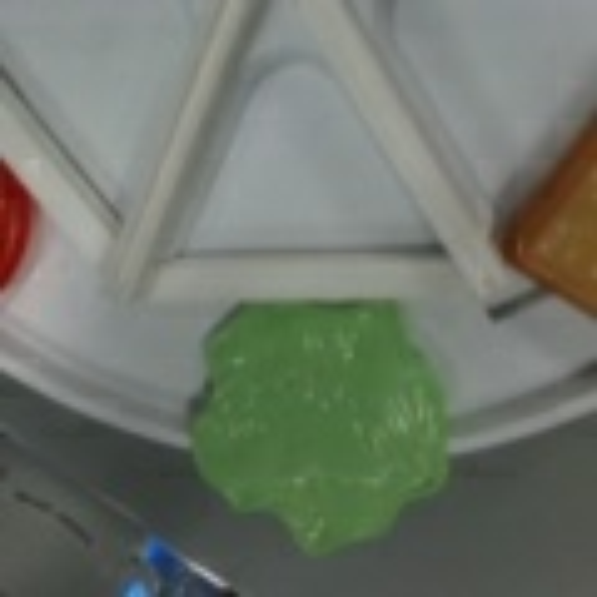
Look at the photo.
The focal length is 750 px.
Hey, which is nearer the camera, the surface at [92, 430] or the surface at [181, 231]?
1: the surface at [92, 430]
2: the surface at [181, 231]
2
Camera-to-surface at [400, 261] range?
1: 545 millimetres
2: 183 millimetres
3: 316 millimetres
2
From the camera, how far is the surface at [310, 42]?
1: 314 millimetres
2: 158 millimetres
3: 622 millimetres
2
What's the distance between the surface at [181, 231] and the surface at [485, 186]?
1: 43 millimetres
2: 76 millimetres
2
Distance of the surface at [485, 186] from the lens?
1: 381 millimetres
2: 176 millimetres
2
